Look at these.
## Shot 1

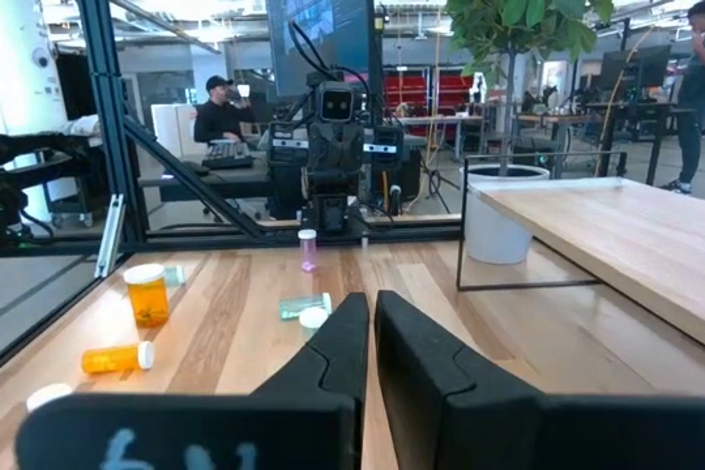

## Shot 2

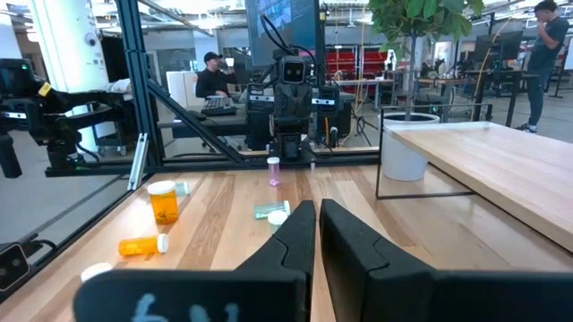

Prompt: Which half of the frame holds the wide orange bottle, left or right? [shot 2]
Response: Left.

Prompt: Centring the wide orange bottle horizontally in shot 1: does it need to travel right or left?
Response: Right.

